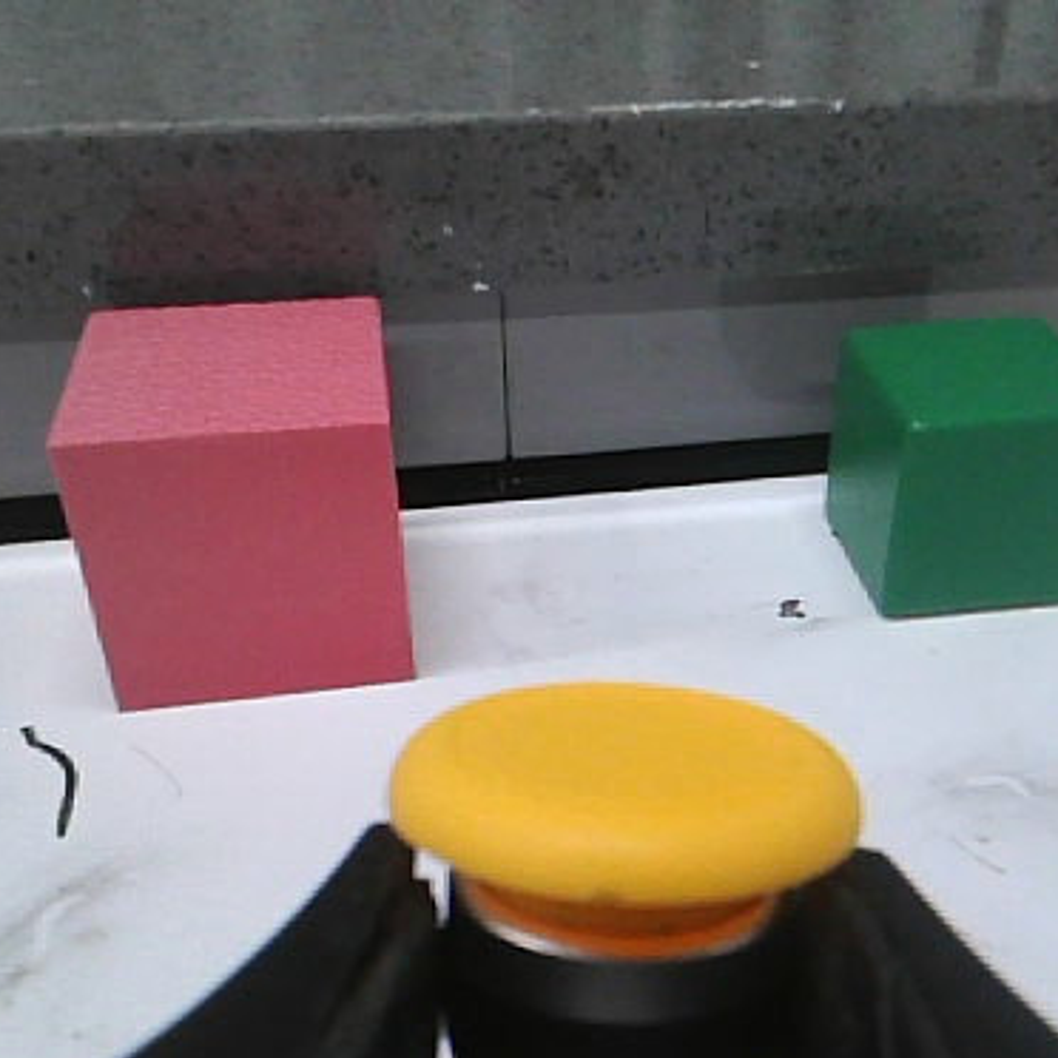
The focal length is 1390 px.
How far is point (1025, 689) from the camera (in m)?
0.289
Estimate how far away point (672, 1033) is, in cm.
10.2
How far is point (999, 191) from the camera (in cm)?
32.3
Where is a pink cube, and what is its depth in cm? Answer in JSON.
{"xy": [223, 433], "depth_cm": 24.8}
